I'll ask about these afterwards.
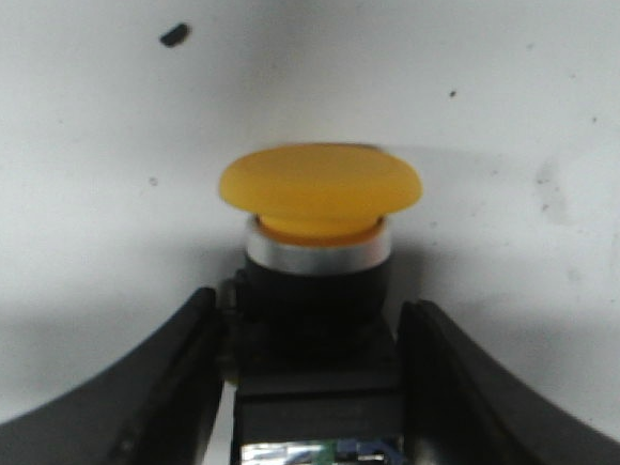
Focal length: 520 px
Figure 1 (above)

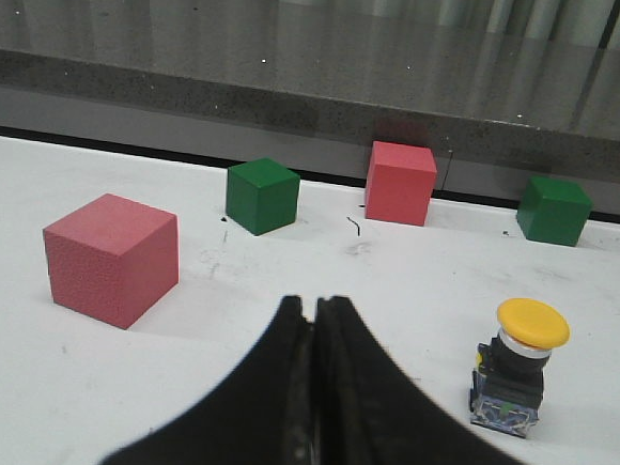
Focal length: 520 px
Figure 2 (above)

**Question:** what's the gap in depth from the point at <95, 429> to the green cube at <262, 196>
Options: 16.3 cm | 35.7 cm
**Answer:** 16.3 cm

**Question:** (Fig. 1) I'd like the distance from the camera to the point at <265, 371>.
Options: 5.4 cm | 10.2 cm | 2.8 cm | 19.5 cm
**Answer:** 10.2 cm

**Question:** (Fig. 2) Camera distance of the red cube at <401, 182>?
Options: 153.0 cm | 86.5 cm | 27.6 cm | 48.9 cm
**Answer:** 48.9 cm

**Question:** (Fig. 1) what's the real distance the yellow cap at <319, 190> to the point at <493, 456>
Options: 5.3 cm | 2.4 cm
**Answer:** 5.3 cm

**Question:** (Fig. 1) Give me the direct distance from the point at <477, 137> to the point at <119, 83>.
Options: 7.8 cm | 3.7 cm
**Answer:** 7.8 cm

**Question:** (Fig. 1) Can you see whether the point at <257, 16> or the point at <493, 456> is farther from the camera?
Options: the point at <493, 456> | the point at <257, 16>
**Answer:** the point at <257, 16>

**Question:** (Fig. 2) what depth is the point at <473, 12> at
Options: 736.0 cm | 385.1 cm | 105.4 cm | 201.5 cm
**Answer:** 105.4 cm

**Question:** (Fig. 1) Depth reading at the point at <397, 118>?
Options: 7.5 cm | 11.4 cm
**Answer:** 11.4 cm

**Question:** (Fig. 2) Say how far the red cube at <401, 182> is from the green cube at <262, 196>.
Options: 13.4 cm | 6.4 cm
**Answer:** 13.4 cm

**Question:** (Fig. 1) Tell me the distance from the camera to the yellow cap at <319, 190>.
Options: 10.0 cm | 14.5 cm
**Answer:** 10.0 cm

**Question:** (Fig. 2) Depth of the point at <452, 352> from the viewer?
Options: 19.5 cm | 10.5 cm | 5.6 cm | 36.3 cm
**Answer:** 36.3 cm

